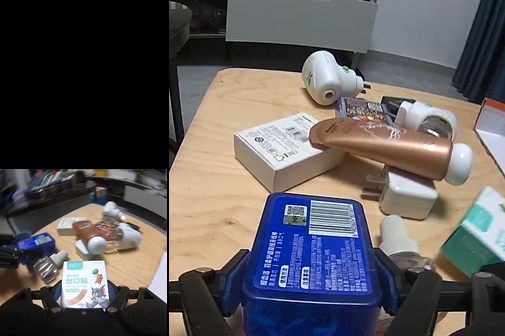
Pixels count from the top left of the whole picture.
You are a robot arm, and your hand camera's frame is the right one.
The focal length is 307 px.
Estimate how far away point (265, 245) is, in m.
0.136
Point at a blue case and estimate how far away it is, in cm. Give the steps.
Location: (312, 250)
Opposite edges: (246, 265), (375, 270)
Size in pixels = √((375 - 246)² + (270 - 265)²) = 129 px
Real size ≈ 5.5 cm
Depth = focal length × real size / size in pixels = 307 × 5.5 / 129 = 13.1 cm
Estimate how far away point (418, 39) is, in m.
1.661
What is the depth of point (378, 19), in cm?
157.4
